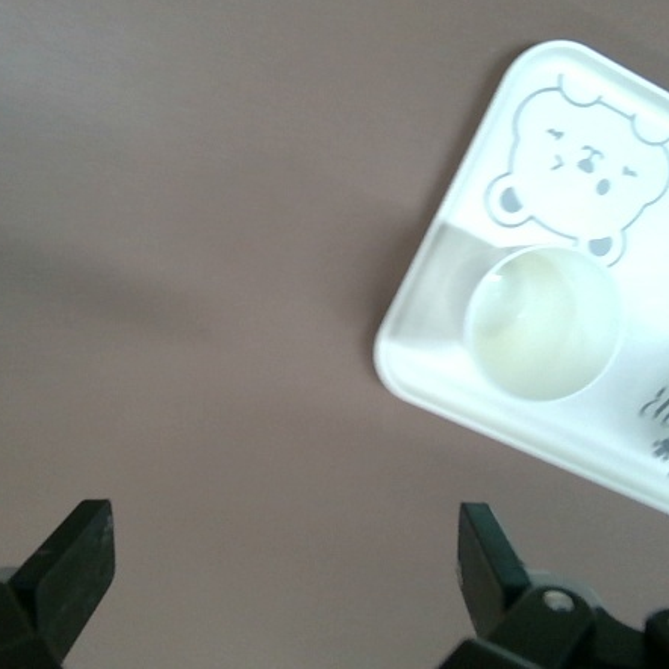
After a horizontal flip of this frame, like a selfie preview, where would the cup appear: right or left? left
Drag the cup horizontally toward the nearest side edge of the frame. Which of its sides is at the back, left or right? left
